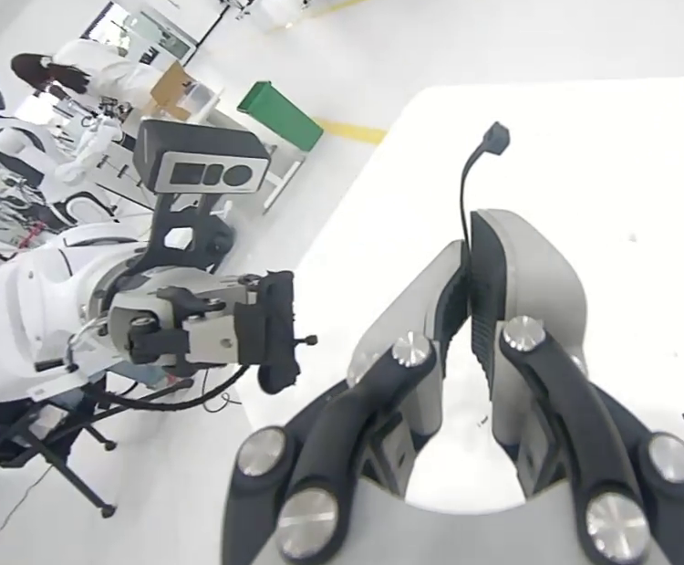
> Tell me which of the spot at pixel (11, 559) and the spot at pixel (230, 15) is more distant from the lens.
The spot at pixel (230, 15) sits farther back.
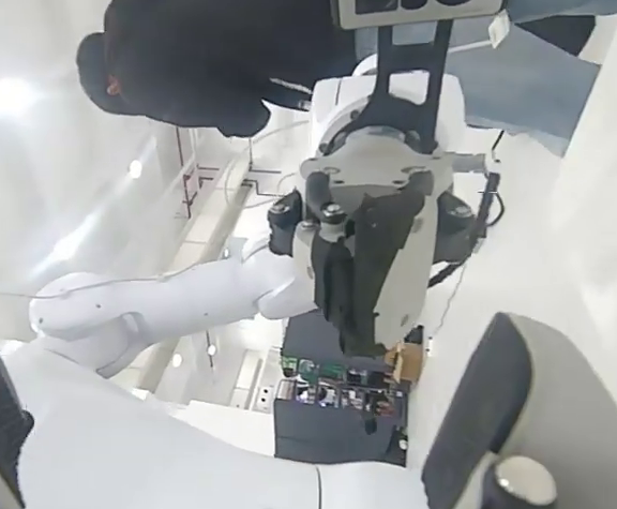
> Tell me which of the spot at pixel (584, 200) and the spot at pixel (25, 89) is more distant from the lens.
The spot at pixel (25, 89) sits farther back.
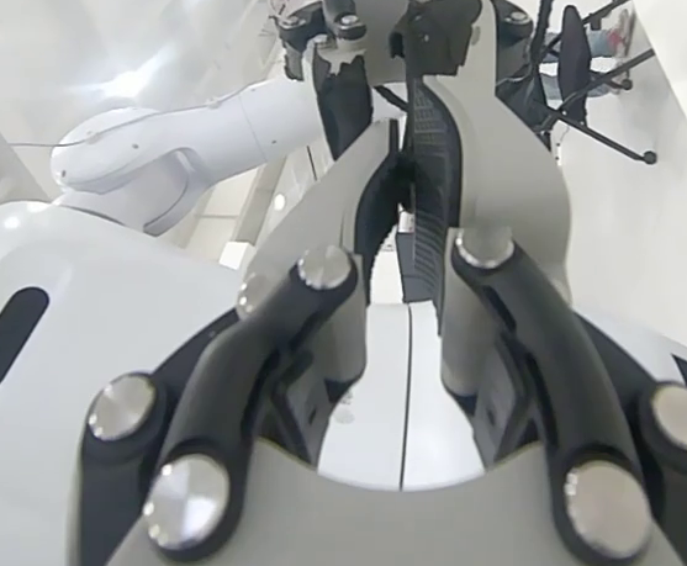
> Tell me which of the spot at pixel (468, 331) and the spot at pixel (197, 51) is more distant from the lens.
The spot at pixel (197, 51) sits farther back.
